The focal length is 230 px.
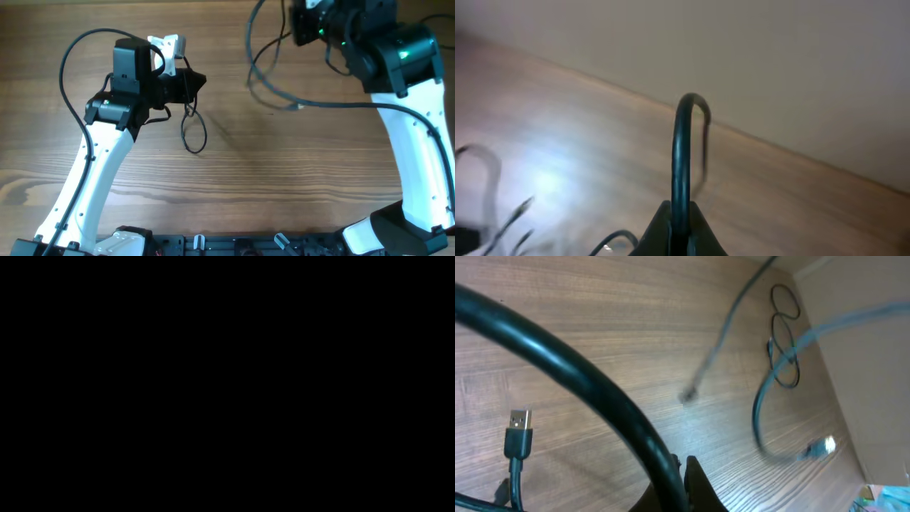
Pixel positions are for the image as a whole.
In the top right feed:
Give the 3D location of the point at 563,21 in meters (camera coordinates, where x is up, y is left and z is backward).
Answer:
(0.253, 0.279, -0.546)

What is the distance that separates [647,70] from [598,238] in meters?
0.388

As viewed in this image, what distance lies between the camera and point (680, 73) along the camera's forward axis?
536 millimetres

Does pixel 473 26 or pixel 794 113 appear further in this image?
pixel 473 26

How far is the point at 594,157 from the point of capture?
547 mm

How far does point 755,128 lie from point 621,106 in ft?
1.181

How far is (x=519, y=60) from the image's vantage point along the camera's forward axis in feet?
2.278

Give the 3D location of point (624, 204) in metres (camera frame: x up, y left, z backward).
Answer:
(-0.166, 0.118, -0.496)

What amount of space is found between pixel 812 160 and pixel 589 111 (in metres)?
0.595

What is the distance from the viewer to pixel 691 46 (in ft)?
1.517

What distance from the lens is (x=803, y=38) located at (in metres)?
0.367

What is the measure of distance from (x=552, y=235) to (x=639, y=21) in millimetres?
461

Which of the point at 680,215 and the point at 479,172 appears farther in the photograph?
the point at 479,172

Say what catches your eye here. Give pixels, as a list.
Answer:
- arched strand (681, 142)

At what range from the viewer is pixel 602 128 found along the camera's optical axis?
59.1 centimetres

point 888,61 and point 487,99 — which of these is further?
point 487,99

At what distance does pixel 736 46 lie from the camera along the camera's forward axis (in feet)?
1.386

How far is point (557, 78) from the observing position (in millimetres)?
666
